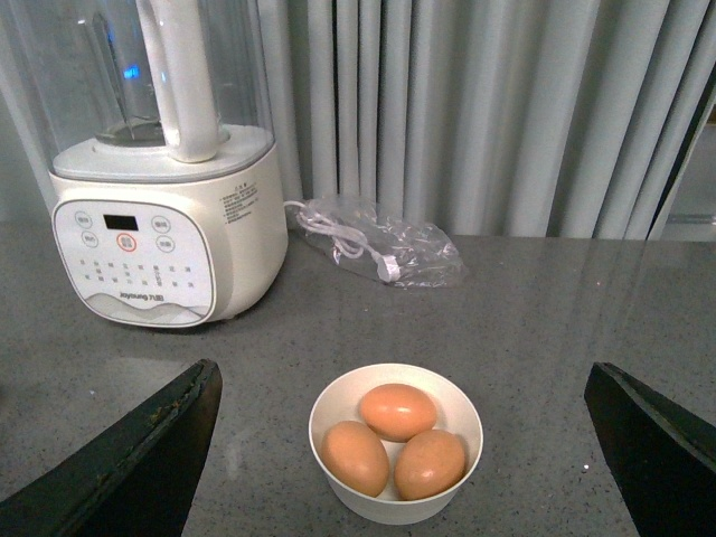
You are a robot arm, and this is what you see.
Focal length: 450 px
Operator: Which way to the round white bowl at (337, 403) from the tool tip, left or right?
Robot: left
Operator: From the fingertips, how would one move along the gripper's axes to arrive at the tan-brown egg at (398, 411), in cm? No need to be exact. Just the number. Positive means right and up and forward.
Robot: [+2, -18, +15]
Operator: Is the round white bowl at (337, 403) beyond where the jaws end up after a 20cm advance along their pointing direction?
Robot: no
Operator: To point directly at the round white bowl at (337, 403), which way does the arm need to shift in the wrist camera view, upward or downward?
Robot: down
